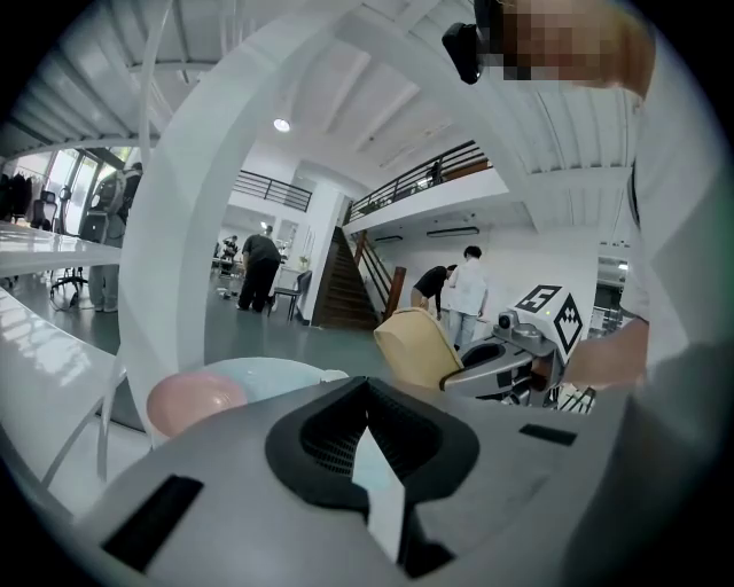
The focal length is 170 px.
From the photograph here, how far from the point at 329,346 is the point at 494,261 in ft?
10.05

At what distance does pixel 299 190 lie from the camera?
4.82 meters

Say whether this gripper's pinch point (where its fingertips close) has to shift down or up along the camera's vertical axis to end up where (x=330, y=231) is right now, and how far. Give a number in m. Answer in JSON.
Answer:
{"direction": "up", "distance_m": 0.948}

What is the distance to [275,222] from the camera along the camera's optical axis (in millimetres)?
4747

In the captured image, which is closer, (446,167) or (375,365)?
(375,365)

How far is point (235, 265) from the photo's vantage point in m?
3.86

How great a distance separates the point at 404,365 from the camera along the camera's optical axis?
0.619 feet

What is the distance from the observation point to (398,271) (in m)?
3.09

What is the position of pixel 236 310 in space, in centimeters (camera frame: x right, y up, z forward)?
(-186.7, -25.9, 216.8)

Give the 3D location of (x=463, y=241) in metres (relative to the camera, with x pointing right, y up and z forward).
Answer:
(1.965, 1.026, 3.140)

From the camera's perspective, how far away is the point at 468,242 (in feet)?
10.11

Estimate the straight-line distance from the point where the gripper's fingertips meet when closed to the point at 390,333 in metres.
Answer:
0.09

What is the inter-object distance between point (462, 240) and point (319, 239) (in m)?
2.74

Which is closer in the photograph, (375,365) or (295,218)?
(375,365)

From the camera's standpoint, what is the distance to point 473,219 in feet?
9.32

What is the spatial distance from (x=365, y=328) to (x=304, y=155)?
5.63 metres

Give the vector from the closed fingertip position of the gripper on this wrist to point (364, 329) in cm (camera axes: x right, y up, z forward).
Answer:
(-4.1, -61.3, 292.9)

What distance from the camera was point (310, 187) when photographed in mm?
4953

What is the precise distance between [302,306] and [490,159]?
307.0cm

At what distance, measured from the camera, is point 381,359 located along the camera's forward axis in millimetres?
1939

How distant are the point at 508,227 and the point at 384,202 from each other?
2.94 m

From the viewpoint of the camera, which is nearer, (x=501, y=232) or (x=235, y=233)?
(x=501, y=232)

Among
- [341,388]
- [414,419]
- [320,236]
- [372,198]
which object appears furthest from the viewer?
[372,198]

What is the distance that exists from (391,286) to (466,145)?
2.86m

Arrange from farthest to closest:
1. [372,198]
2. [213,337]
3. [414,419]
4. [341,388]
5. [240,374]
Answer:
[372,198] → [213,337] → [240,374] → [341,388] → [414,419]

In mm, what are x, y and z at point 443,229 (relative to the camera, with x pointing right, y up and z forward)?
(1624, 1316, 3355)

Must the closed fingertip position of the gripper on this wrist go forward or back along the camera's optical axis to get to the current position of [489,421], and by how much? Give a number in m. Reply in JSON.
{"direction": "back", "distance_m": 0.063}
